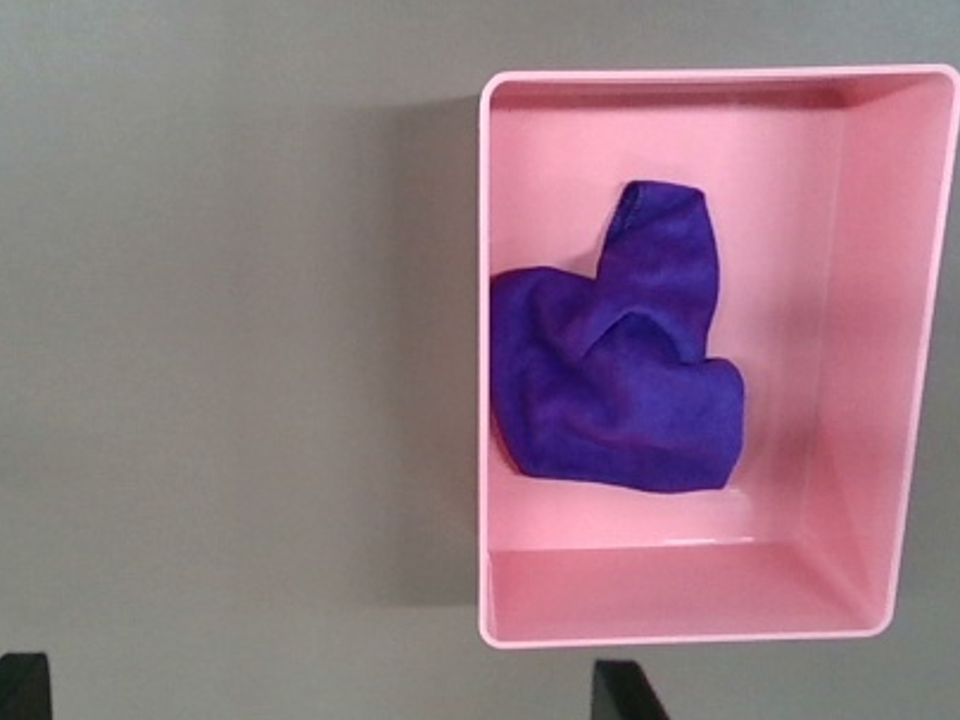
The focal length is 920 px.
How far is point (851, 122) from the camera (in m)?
0.548
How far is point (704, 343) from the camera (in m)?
0.560
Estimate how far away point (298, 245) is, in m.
0.570
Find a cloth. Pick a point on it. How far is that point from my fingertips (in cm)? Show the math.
Where the fingertips would meet: pixel (330, 678), depth ≈ 16.4 cm
Cloth: pixel (614, 364), depth ≈ 55.3 cm
Forward = object depth - fingertip depth = 55.3 - 16.4 = 38.9 cm
Right of the fingertips ≈ 14.5 cm
Down from the fingertips ≈ -4.7 cm
Straight-line distance = √(forward² + right² + down²) = √(38.9² + 14.5² + (-4.7)²) = 41.8 cm
